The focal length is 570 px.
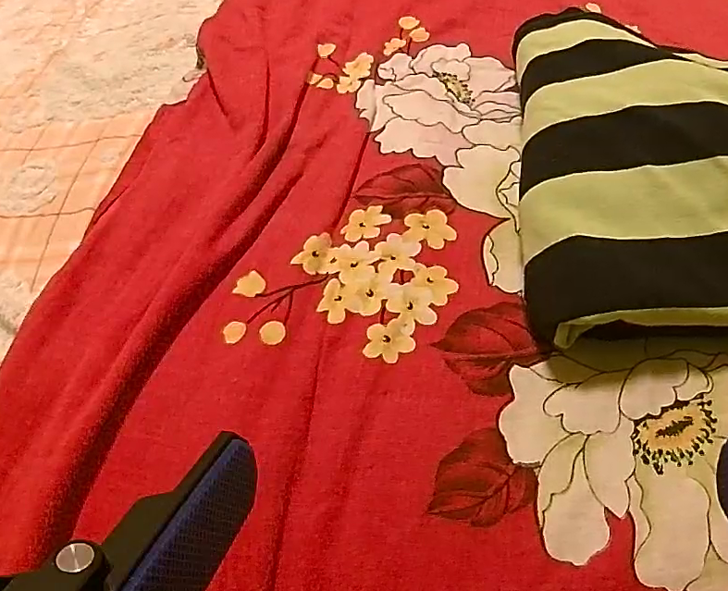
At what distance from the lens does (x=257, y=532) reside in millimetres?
219

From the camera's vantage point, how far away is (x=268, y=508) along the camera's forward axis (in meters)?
0.224

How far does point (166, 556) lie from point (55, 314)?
240mm

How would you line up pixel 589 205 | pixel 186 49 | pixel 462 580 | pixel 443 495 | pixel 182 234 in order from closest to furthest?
pixel 462 580 < pixel 443 495 < pixel 589 205 < pixel 182 234 < pixel 186 49

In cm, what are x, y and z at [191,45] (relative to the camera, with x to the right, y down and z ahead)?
(-17.0, -22.7, 48.2)

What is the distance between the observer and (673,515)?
0.197 m

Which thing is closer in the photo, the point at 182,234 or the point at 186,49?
the point at 182,234

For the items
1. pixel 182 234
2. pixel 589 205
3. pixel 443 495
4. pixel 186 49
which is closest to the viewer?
pixel 443 495

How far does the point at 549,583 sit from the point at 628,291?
0.416ft

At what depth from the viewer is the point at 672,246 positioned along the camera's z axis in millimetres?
233

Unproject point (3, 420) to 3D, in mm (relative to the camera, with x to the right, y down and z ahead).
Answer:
(-186, 61, 242)

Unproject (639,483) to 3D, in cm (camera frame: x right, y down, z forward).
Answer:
(11.2, 8.0, 20.9)

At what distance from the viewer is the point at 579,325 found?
0.766 ft

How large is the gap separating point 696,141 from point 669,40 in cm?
25.5

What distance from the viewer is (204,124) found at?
0.388 meters

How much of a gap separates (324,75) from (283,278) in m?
0.200

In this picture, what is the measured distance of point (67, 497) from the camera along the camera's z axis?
22.3 cm

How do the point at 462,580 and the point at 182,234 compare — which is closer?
the point at 462,580

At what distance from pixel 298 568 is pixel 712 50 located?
0.515m

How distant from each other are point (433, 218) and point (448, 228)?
12 millimetres

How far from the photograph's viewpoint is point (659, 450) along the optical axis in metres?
0.215

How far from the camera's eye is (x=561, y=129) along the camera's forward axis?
282 mm

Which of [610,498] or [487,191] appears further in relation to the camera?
[487,191]
